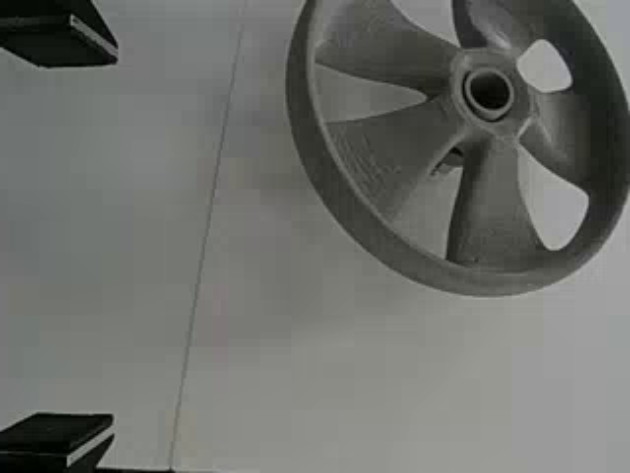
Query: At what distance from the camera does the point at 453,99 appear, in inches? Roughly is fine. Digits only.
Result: 11
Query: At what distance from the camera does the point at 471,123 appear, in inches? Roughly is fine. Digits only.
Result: 11
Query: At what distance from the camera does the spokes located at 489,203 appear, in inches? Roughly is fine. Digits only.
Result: 12
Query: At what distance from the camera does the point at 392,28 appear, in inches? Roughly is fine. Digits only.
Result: 12
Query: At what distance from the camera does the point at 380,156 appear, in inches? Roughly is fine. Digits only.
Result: 11
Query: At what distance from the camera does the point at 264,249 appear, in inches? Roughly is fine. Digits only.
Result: 15
